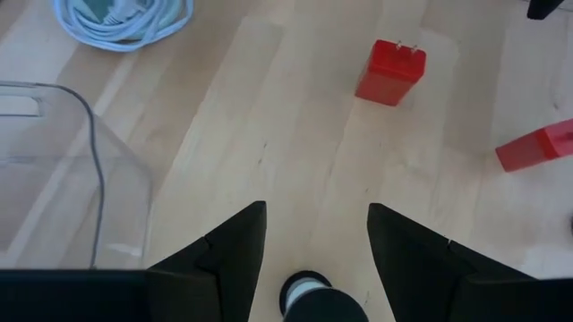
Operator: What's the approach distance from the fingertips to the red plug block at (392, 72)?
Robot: 0.160 metres
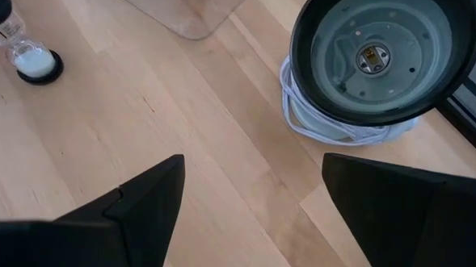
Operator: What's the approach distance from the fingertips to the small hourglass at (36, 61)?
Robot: 0.191 metres
